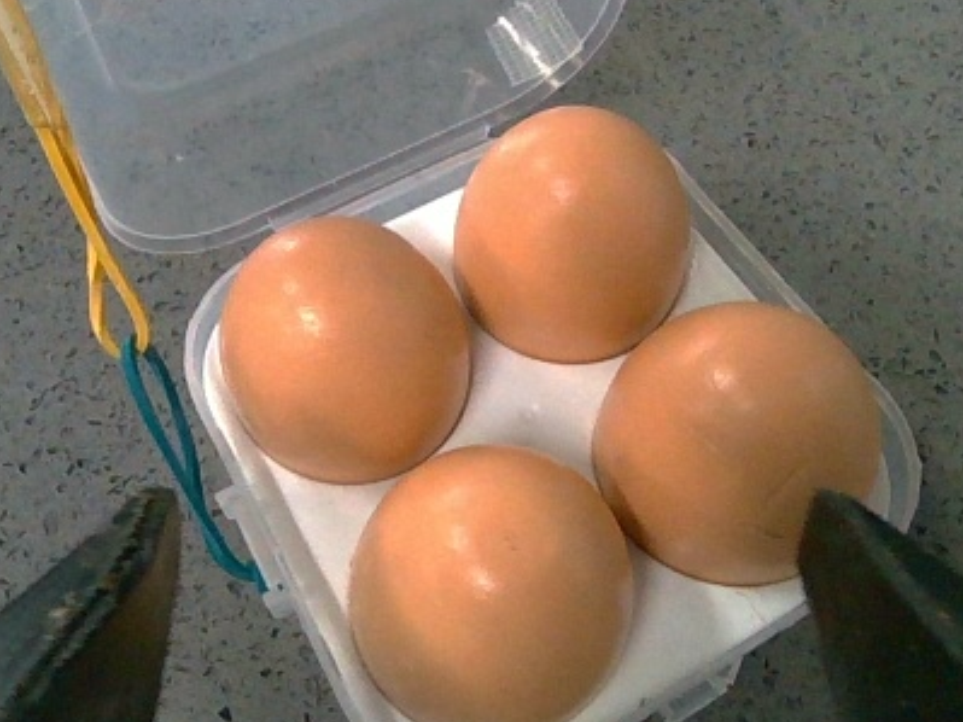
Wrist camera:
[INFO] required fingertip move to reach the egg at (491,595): Right 0.2 in, down 1.1 in, forward 0.6 in.
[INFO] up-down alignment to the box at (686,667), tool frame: Down 1.9 in.
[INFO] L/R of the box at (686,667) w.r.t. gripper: Right.
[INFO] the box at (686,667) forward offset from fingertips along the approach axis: 0.8 in.
